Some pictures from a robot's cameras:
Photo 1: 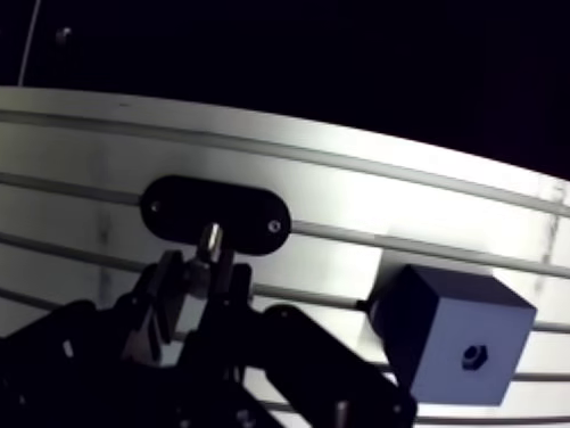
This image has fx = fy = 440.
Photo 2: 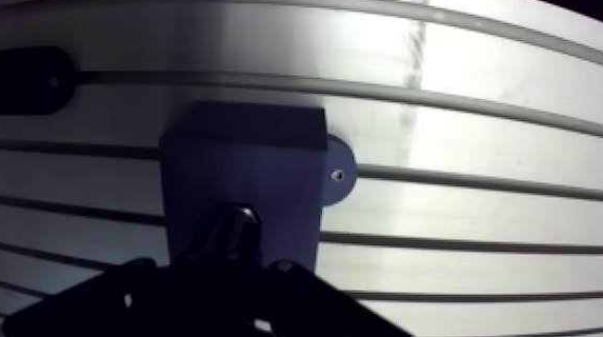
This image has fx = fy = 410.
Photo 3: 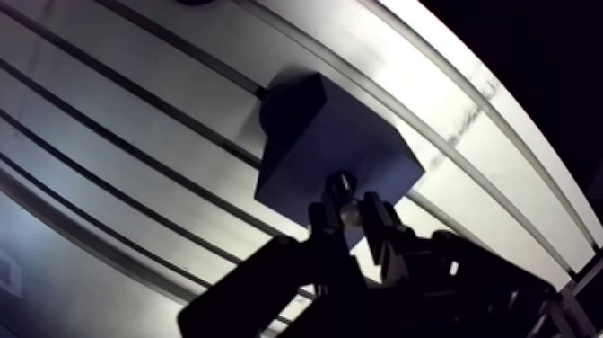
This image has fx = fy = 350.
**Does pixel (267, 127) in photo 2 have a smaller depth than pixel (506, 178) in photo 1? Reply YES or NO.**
YES

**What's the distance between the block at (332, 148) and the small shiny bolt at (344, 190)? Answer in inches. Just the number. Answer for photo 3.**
1.0

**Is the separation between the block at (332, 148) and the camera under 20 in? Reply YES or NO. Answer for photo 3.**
YES

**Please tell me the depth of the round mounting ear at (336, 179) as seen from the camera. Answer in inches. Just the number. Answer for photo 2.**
9.4

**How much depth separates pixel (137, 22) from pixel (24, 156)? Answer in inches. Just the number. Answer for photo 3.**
1.9

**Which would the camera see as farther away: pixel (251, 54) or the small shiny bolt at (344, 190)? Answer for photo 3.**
pixel (251, 54)

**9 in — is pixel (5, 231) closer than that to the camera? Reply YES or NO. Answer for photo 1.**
NO

